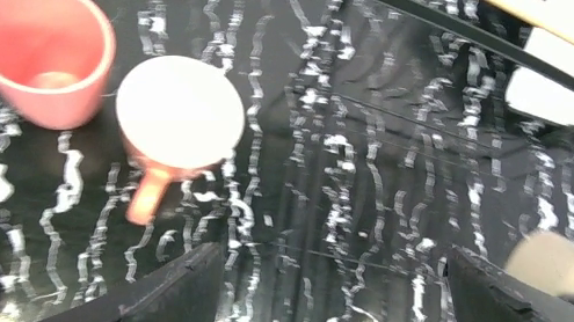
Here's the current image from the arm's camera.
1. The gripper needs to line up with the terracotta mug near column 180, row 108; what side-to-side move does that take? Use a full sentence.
The sideways correction needed to align the end effector with the terracotta mug near column 180, row 108 is 112 mm to the left.
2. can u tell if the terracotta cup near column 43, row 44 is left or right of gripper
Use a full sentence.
In the photo, the terracotta cup near column 43, row 44 is found to the left of the gripper.
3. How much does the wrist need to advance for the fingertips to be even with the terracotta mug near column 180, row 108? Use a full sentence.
Along where the gripper points, the separation between its tips and the terracotta mug near column 180, row 108 is 168 mm.
